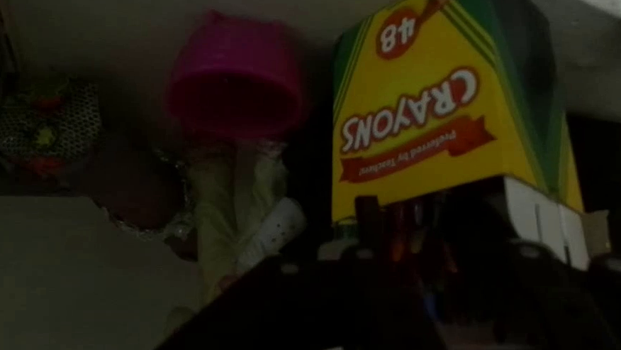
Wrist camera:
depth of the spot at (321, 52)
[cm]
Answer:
approximately 23.3 cm
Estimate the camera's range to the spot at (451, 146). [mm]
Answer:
approximately 167 mm
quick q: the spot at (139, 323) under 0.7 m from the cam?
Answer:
yes
